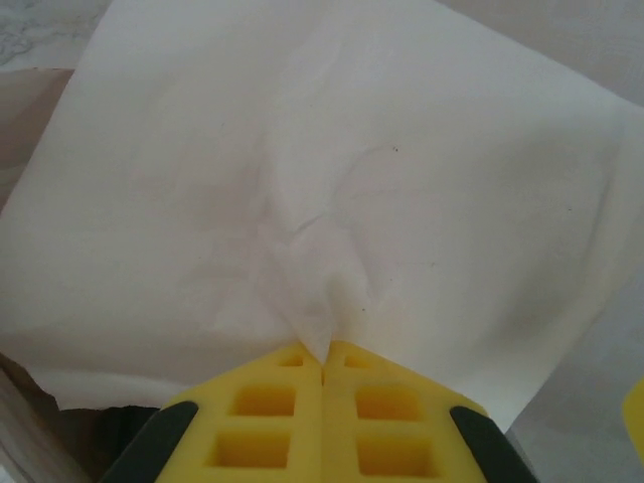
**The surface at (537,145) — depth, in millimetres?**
121

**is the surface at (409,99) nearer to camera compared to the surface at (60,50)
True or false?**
true

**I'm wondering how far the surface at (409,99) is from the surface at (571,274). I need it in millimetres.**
73

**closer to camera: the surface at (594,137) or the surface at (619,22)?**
surface at (594,137)

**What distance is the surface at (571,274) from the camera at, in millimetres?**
120

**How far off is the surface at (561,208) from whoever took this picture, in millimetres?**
120

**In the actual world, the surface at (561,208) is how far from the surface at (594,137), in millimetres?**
25

